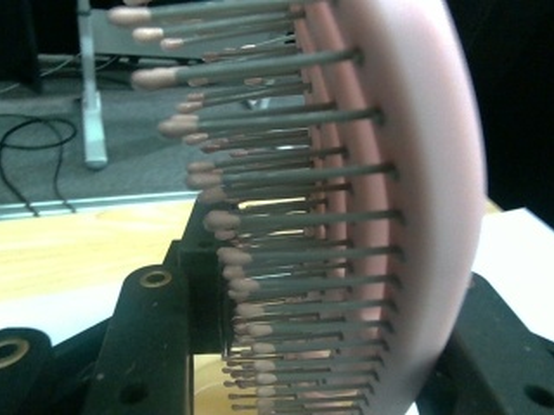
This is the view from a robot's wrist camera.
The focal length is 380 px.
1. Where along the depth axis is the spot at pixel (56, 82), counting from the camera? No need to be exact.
about 157 cm
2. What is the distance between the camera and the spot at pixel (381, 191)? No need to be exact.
about 5 cm
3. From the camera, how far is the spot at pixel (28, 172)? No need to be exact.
about 116 cm
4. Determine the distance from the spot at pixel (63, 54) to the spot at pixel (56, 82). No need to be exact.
about 13 cm
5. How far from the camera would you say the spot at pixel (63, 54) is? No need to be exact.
about 160 cm
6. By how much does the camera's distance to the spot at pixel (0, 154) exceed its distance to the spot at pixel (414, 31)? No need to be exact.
about 114 cm
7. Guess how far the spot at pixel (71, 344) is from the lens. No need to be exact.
about 6 cm
